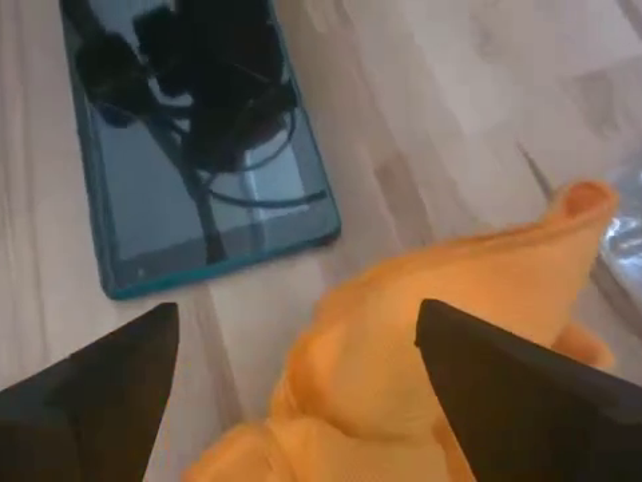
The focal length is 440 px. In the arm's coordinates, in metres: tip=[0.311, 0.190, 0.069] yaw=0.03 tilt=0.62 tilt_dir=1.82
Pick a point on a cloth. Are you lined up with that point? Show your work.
Cloth: pixel (373, 351)
Spot straight below the gripper: (312, 330)
Offset right in the image ~ 0.020 m
Offset up in the image ~ -0.009 m
Image right, in the arm's axes = (cos(yaw), sin(yaw)) = (cos(0.03), sin(0.03)) = (1.000, 0.030)
Image up, in the arm's axes = (-sin(yaw), cos(yaw)) = (-0.030, 1.000)
Move = offset right * image right + offset up * image up = 0.020 * (1.000, 0.030) + (-0.009) * (-0.030, 1.000) = (0.020, -0.008) m
Target = tip + move = (0.311, 0.190) + (0.020, -0.008) = (0.331, 0.182) m
Length of the move = sqrt(0.020**2 + (-0.008)**2) = 0.022 m
Lined up (within 0.02 m)? 0.022 >= 0.02, so no
